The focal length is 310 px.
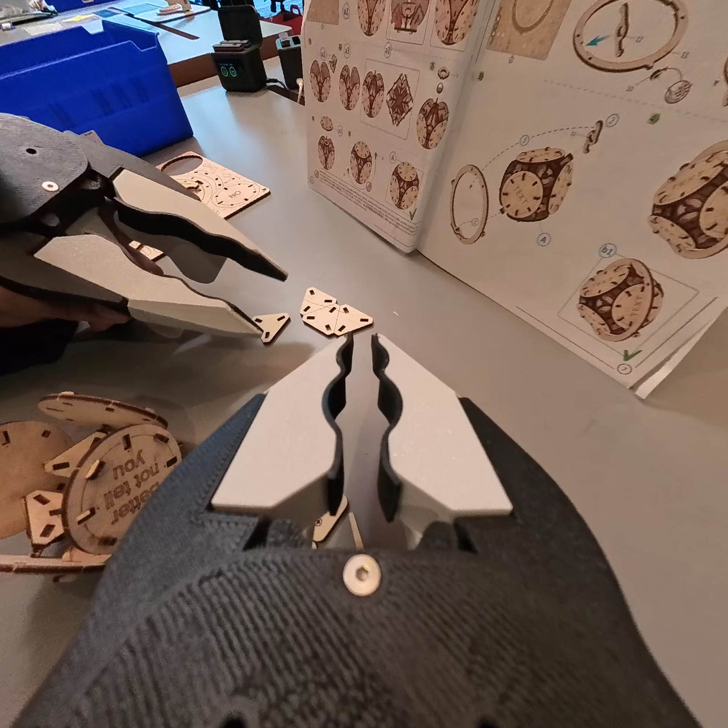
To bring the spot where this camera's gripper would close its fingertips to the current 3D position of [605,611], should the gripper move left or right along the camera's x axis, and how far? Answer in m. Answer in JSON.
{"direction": "right", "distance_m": 0.039}

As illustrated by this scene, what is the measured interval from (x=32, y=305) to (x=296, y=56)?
0.557m

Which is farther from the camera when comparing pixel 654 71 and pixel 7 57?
pixel 7 57

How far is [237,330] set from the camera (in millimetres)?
175

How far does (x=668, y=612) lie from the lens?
0.409 feet

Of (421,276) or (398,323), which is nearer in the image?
(398,323)

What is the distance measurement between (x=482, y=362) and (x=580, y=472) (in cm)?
7.8

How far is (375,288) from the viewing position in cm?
24.3

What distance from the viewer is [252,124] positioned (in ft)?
1.477

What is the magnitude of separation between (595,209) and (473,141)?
8.6cm

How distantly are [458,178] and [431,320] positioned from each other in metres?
0.099

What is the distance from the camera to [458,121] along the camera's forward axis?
7.79 inches

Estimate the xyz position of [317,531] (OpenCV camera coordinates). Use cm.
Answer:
(-2.3, 8.2, 15.0)

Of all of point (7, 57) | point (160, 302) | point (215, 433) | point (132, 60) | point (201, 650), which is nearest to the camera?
point (201, 650)

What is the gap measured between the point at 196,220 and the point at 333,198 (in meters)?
0.173

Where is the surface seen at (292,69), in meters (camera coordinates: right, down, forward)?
(-0.117, -0.478, 0.495)

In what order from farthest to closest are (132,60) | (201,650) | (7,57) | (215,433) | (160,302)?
(7,57), (132,60), (160,302), (215,433), (201,650)

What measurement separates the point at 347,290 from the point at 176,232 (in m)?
0.118

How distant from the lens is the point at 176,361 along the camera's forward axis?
0.220 metres

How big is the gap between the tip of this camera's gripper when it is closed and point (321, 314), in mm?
86

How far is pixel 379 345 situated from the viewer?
122mm

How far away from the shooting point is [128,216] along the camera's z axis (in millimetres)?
167

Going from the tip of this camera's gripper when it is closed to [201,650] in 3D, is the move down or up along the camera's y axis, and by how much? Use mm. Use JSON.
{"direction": "down", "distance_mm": 54}

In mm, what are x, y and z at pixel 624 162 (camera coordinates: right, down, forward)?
(128, -99, 150)

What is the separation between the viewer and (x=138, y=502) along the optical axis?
137 millimetres

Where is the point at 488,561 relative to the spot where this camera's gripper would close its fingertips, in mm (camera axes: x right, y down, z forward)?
(21, 48, -101)

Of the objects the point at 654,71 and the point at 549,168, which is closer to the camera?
the point at 654,71
